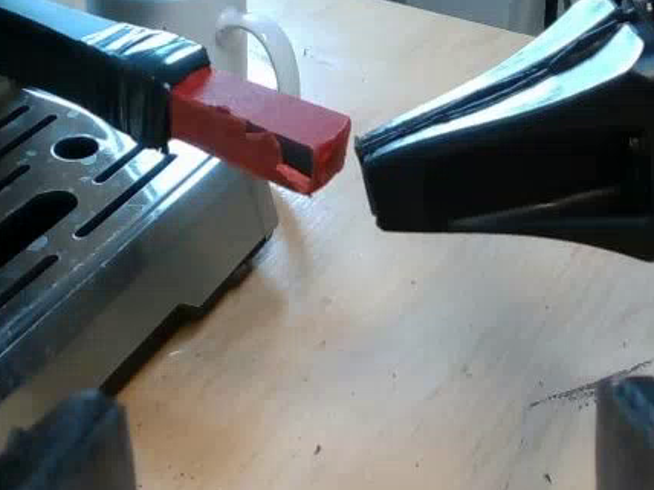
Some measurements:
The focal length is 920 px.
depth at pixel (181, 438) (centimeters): 34.9
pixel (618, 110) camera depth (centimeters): 19.6
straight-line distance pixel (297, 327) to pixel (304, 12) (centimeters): 32.7
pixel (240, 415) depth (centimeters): 35.9
